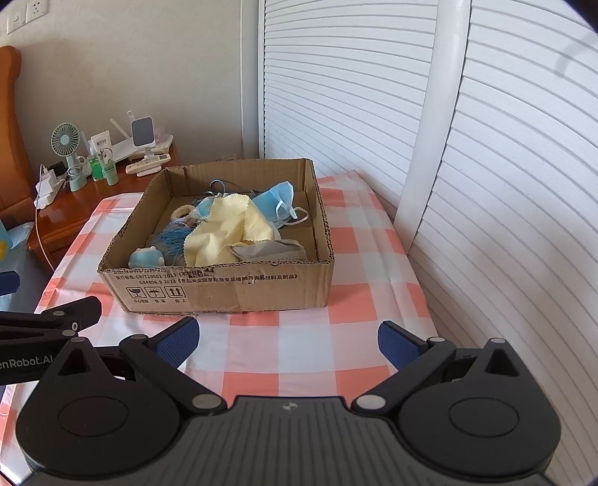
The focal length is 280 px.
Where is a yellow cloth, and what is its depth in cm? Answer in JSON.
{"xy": [235, 220], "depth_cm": 35.6}
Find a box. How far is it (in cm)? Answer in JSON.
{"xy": [247, 286], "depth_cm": 27.8}
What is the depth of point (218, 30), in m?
0.706
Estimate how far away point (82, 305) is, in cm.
13.4
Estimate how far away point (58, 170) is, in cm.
65.6
